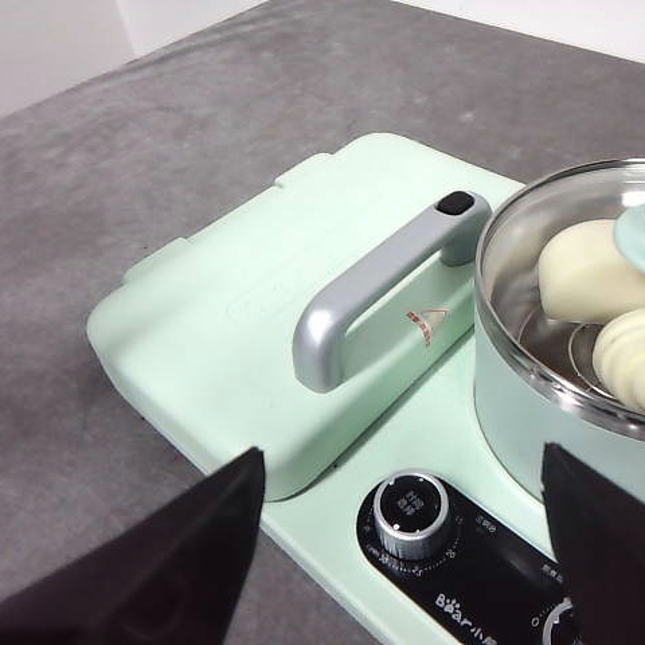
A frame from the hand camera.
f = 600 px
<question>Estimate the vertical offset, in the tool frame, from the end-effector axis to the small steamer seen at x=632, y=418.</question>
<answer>down 35 mm</answer>
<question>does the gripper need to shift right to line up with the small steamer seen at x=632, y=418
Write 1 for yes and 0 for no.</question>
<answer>1</answer>
